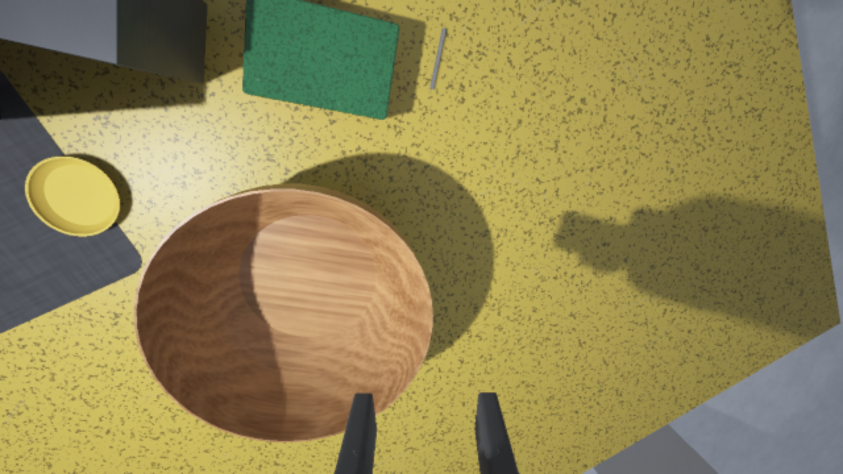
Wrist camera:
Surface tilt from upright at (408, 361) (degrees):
4°
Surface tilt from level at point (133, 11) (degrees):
90°
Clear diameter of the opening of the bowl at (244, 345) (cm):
17 centimeters
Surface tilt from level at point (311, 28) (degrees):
0°
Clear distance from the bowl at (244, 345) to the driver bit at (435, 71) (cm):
10 centimeters
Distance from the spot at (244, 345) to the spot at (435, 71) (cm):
25 centimeters
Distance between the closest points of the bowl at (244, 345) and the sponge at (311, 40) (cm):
5 centimeters
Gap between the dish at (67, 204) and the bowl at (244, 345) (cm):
6 centimeters
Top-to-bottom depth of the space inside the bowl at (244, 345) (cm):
8 centimeters
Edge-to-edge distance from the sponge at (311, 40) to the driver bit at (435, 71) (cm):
3 centimeters
